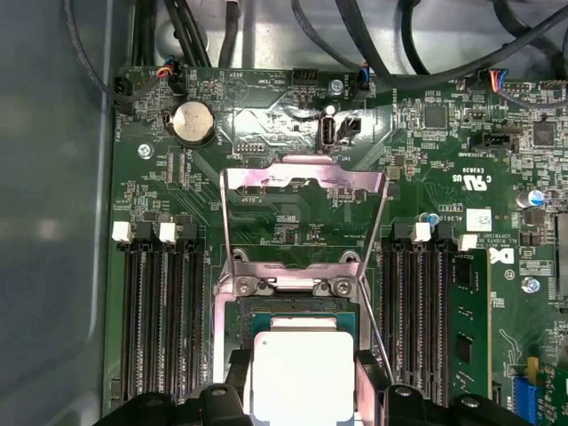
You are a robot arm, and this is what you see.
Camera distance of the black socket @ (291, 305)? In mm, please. 158 mm.
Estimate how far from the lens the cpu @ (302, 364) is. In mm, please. 147 mm.
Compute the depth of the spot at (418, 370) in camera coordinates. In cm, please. 17.0 cm.
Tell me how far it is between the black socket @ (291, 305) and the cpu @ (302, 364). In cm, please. 2.5 cm.
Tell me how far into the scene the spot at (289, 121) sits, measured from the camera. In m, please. 0.178 m.
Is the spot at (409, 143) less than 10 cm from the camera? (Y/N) N.
